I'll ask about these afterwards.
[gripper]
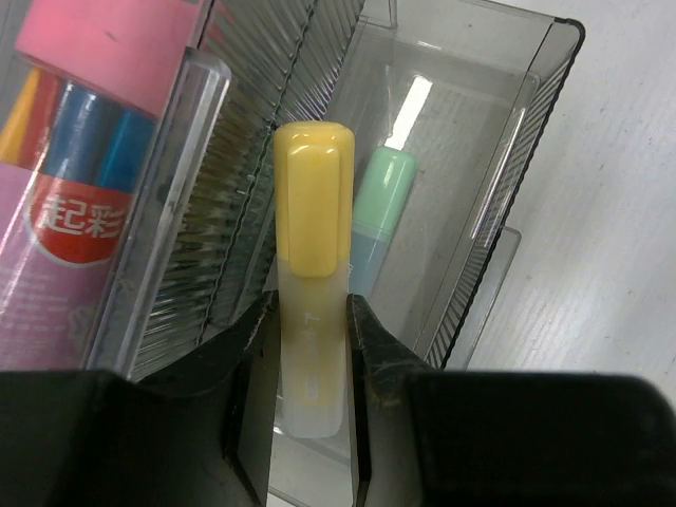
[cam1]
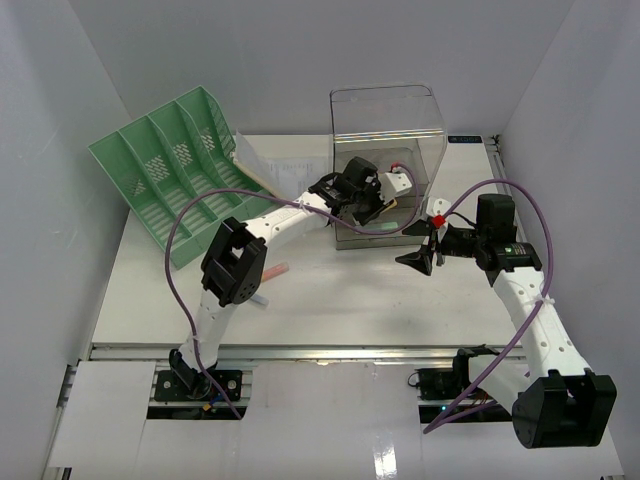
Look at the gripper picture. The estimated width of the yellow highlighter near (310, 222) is 2.3 centimetres.
